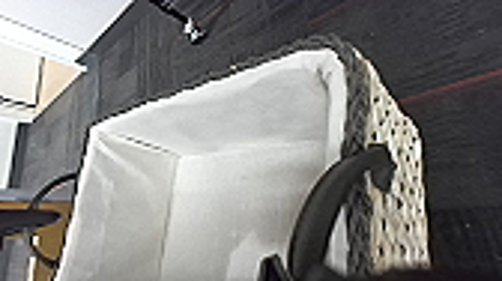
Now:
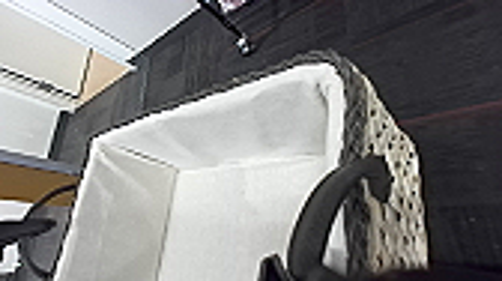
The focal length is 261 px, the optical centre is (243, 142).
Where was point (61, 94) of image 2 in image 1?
[14, 104]
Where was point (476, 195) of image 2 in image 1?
[468, 195]
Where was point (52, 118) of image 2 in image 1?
[10, 132]
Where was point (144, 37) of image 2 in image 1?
[89, 32]
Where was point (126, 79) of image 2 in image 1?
[79, 81]
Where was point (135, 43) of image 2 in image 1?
[81, 41]
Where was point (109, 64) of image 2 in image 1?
[59, 68]
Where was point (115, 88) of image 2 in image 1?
[69, 92]
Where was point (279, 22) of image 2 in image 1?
[229, 0]
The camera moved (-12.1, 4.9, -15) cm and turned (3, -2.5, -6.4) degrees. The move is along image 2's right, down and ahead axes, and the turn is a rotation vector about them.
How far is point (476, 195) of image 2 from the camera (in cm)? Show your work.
In image 1: (468, 195)
Lens distortion: small
Corrected for the turn = (468, 195) rotated by (-3, 2.5, 6.4) degrees = (484, 239)
Parallax in y = 239 - 195 = 44 px
Pixels from centre = 239 - 142 = 97 px
Depth = (focal length × move down - pixels from centre × move ahead) / parallax = (261 × 4.9 - 97 × (-15)) / 44 = (1278.9 - (-1455)) / 44 = 2733.9 / 44 = 62.1 cm
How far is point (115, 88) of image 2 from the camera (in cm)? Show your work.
In image 1: (69, 92)
Lens distortion: small
Corrected for the turn = (69, 92) rotated by (-3, 2.5, 6.4) degrees = (92, 89)
Parallax in x = 92 - 115 = -23 px
Pixels from centre = 92 - 243 = -151 px
Depth = (focal length × move right - pixels from centre × move ahead) / parallax = (261 × (-12.1) - (-151) × (-15)) / (-23) = (-3158.1 - 2265) / (-23) = -5423.1 / (-23) = 235.8 cm
